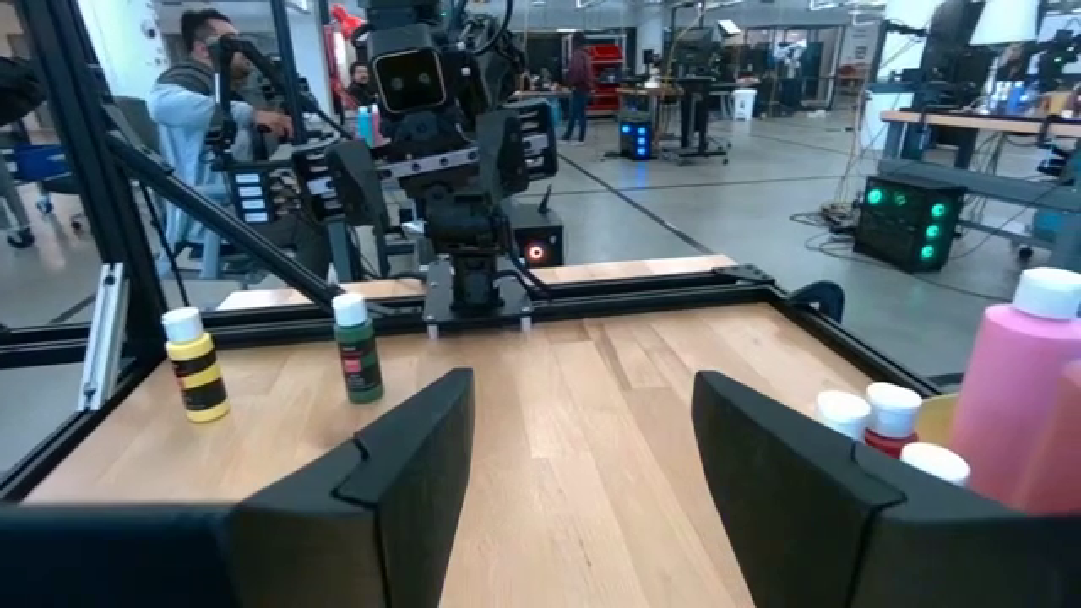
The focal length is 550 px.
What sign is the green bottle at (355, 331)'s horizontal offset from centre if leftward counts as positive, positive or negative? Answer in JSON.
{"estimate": "positive"}

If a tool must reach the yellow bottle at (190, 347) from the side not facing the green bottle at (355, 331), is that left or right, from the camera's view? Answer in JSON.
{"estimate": "left"}

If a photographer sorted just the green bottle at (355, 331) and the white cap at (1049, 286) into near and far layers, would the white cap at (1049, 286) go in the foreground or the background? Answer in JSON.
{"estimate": "the foreground"}

